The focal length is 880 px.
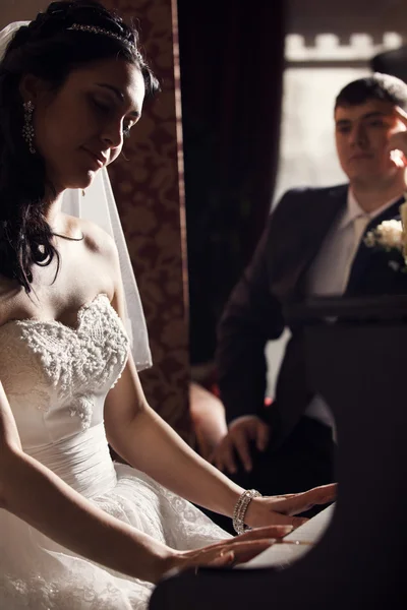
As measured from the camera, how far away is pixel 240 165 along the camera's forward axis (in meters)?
5.69

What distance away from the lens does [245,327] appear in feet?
11.2

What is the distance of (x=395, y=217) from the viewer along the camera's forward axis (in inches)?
128

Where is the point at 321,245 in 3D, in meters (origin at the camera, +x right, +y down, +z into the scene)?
(0.47, -0.24, 3.48)

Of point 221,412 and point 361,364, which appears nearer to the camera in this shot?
point 361,364

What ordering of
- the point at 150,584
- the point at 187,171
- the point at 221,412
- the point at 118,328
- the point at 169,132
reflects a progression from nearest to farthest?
the point at 150,584 < the point at 118,328 < the point at 169,132 < the point at 221,412 < the point at 187,171

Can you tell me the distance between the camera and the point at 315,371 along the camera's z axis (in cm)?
98

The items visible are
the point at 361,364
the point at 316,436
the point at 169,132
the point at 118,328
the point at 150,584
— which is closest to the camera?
the point at 361,364

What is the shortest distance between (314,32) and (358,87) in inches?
103

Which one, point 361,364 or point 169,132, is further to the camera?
point 169,132

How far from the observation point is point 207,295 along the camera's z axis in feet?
18.5

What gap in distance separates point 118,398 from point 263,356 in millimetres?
1668

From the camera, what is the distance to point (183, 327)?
2.70m

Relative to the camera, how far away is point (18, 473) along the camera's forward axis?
1339mm

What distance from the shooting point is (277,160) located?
573cm

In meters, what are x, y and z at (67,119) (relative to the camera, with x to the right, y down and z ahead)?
(-0.25, -0.34, 1.59)

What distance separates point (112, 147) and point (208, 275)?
159 inches

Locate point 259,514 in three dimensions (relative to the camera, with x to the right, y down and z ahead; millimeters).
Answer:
(104, 388, 1622)

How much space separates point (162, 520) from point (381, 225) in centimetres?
182

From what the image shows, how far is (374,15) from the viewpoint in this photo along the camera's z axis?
5613 mm

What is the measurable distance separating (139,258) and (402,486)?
5.81 feet

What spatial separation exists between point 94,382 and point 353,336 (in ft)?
2.65

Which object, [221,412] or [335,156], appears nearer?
[221,412]
